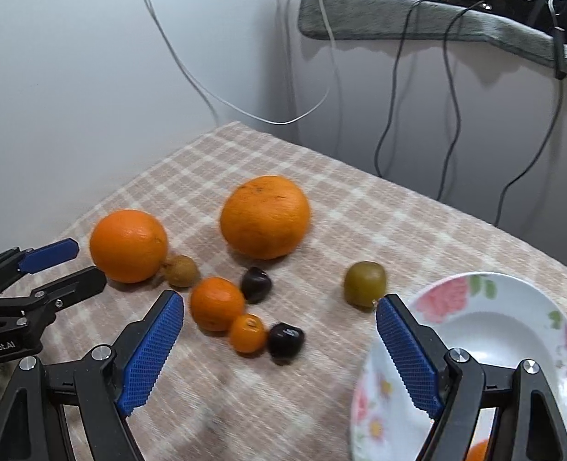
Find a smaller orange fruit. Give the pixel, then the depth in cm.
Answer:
(247,334), 16.8 cm

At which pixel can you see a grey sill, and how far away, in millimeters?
[437, 24], 259 millimeters

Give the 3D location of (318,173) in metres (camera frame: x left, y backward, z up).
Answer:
(-0.039, -0.308, 0.063)

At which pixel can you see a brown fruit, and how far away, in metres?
(182, 271), 0.212 metres

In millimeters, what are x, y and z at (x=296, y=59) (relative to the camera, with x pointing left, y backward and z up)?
(-26, -460, 319)

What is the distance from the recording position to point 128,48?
26.2 centimetres

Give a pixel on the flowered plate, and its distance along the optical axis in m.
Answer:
(506, 330), 0.145 m

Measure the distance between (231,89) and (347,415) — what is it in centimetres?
46.1

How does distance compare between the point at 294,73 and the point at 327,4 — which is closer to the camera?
the point at 327,4

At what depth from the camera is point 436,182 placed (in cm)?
43.2

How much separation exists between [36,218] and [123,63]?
226 millimetres

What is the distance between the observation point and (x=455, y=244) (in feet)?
0.727

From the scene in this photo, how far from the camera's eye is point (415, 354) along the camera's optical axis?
0.249ft

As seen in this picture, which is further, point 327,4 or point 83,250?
point 327,4

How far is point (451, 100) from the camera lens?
1.077ft

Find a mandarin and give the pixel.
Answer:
[216,303]

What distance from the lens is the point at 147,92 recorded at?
0.315 metres

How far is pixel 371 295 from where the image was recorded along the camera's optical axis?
0.595 ft

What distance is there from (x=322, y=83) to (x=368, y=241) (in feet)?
1.173

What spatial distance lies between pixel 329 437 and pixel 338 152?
505 mm

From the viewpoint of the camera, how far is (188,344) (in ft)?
0.609

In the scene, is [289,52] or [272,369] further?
[289,52]
